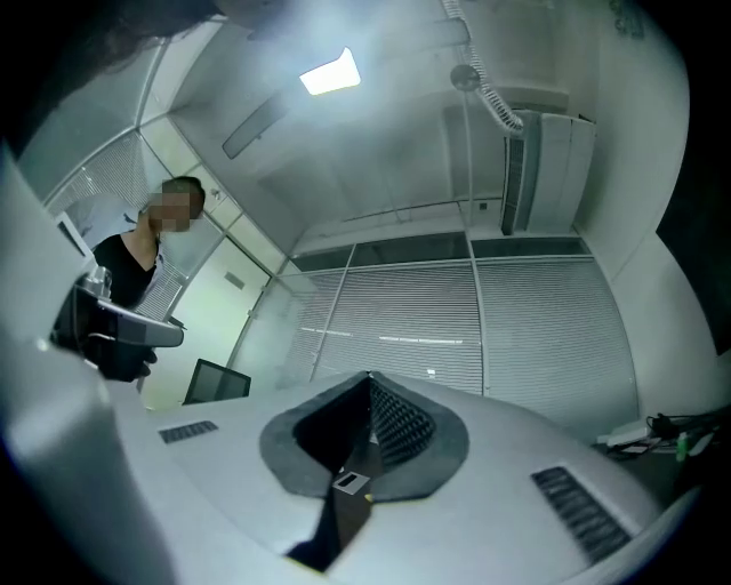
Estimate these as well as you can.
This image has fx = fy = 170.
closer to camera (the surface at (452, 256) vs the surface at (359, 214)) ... surface at (452, 256)
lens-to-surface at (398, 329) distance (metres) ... 1.33
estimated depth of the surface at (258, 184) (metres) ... 2.20
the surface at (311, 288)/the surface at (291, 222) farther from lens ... surface at (291, 222)
